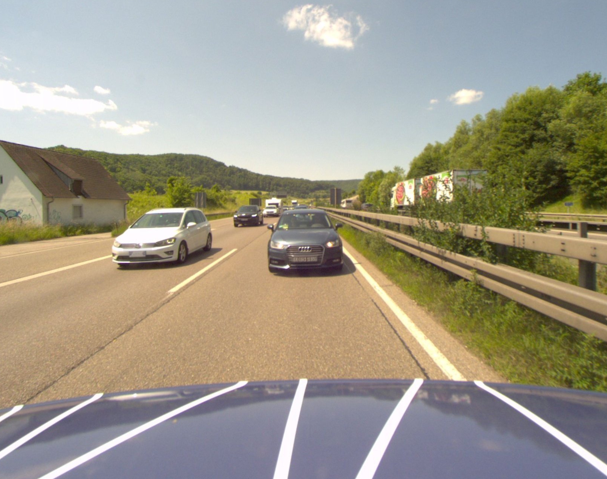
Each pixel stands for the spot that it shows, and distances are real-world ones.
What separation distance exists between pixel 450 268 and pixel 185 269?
6.75 meters

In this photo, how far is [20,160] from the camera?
25.0m

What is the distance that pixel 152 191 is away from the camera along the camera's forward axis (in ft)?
199

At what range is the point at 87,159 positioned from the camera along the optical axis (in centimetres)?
3312

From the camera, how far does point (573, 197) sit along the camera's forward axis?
33.4m

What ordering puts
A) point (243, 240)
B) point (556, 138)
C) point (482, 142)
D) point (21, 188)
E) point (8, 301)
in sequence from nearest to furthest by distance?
1. point (8, 301)
2. point (243, 240)
3. point (21, 188)
4. point (556, 138)
5. point (482, 142)

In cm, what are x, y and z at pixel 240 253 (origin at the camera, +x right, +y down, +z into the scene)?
(-218, 45, 1186)

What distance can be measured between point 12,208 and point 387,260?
2890cm

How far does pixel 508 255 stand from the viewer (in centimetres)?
403

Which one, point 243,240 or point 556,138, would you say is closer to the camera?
point 243,240

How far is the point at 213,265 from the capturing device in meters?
9.75

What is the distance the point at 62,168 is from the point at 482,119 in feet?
203

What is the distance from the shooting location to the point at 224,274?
839cm

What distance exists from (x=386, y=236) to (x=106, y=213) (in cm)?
3041

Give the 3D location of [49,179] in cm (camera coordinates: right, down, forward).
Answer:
(-1976, -476, 2616)

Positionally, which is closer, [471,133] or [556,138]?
[556,138]

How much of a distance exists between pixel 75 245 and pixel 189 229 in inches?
436

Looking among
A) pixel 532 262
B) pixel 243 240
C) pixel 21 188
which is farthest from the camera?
pixel 21 188

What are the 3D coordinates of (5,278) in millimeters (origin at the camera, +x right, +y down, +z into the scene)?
(-7807, 985, 9047)

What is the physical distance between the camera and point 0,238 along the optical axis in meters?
19.2

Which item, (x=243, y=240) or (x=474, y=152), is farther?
(x=474, y=152)

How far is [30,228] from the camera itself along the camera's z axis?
2116cm

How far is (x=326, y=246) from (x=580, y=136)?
1414 inches
